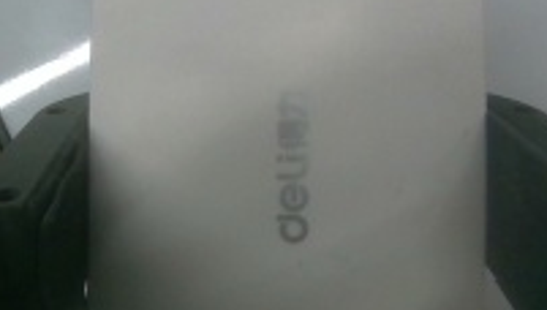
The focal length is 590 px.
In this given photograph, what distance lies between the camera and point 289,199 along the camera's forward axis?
8.9cm

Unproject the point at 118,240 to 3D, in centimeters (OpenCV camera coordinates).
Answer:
(-2.3, 1.3, 8.7)

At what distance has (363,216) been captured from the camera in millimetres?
90

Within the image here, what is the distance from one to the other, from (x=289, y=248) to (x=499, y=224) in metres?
0.032

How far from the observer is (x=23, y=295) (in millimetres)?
70

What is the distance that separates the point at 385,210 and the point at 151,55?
0.042 metres

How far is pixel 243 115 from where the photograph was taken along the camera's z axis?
0.088 m

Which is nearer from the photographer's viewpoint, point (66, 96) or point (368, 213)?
point (368, 213)

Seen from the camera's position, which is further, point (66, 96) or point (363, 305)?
point (66, 96)

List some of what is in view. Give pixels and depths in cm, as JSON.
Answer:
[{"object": "eraser", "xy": [281, 107], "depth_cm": 8.8}]

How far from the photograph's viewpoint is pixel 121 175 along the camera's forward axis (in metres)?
0.086

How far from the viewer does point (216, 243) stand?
0.088 m

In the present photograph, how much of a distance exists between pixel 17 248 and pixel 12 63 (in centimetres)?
5.7

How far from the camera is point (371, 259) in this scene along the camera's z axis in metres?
0.090

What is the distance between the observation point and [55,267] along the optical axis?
7.5 cm

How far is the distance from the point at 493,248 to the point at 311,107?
0.035 metres

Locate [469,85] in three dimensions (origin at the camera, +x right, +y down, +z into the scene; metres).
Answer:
(0.030, -0.011, 0.094)
